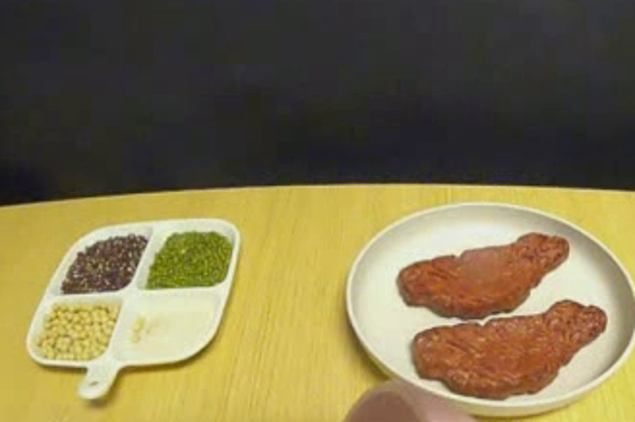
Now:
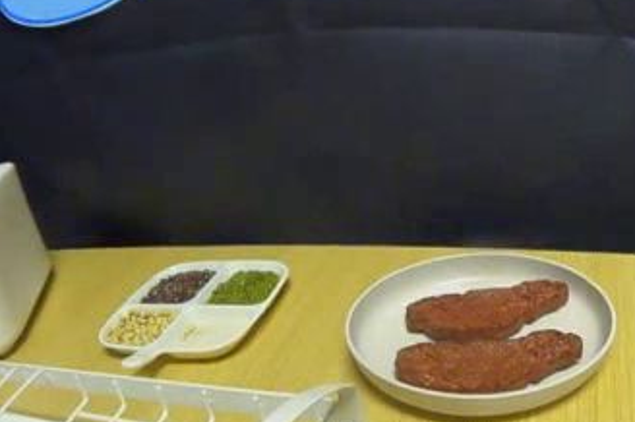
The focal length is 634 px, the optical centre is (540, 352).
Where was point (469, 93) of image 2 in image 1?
[430, 14]
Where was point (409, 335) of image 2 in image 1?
[414, 314]
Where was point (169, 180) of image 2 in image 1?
[60, 123]
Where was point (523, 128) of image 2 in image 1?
[486, 54]
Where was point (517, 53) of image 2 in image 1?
out of view
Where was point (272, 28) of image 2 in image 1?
out of view
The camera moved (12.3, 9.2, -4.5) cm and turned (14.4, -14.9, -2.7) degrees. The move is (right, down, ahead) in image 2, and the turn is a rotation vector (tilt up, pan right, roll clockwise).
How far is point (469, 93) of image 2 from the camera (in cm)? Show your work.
Match in image 1: (430, 14)
Lens distortion: too large to triangulate
Depth by eye ≈ 59.1 cm
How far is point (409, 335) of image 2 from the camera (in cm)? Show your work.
Match in image 1: (414, 314)
Lens distortion: too large to triangulate
Depth by eye ≈ 48.0 cm
